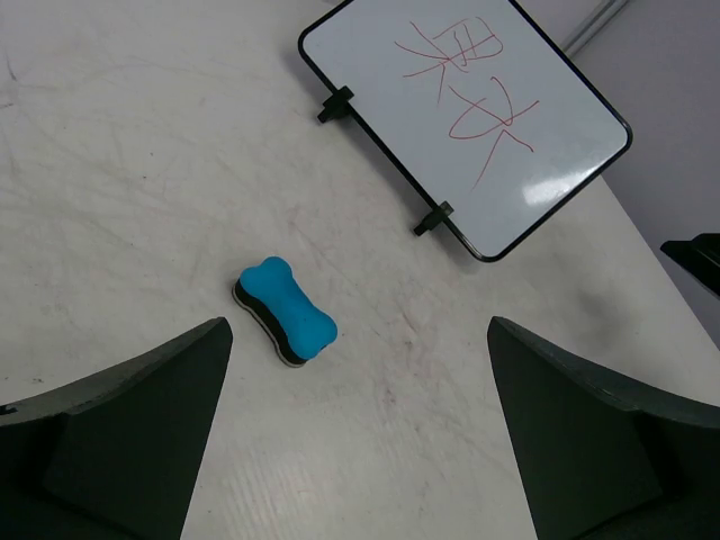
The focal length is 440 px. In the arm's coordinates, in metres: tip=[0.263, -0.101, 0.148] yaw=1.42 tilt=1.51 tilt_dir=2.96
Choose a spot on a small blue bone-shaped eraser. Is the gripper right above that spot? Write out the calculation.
Small blue bone-shaped eraser: at (266, 289)
Spot straight below the gripper: (238, 431)
Gap right in the picture ≈ -0.001 m
Gap up in the picture ≈ 0.084 m
Picture right, in the arm's axes = (cos(yaw), sin(yaw)) = (cos(1.42), sin(1.42)) = (0.150, 0.989)
Picture up, in the arm's axes = (-sin(yaw), cos(yaw)) = (-0.989, 0.150)
Move = gap right × picture right + gap up × picture up = -0.001 × (0.150, 0.989) + 0.084 × (-0.989, 0.150) = (-0.083, 0.012) m
Target = tip + move = (0.263, -0.101) + (-0.083, 0.012) = (0.180, -0.089) m
Length of the move = √((-0.083)² + 0.012²) = 0.084 m
Lined up (within 0.02 m)? 0.084 ≥ 0.02, so no
